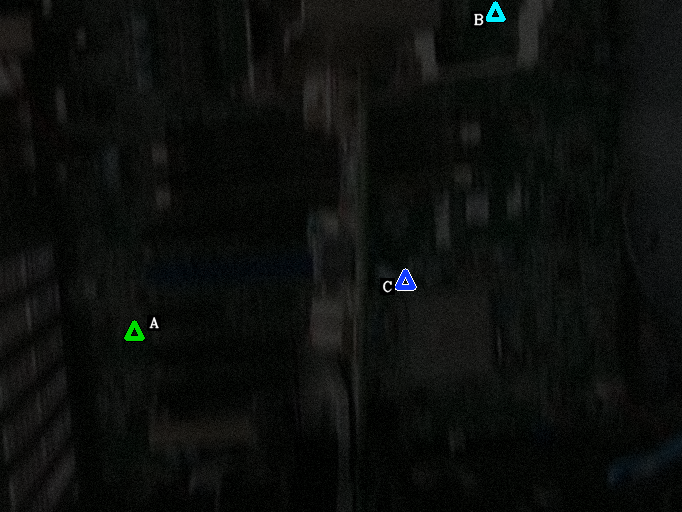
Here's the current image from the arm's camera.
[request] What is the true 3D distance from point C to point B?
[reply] 5.6 inches
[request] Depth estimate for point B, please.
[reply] 13.5 inches
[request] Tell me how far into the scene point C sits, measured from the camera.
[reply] 14.1 inches
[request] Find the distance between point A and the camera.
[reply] 13.8 inches
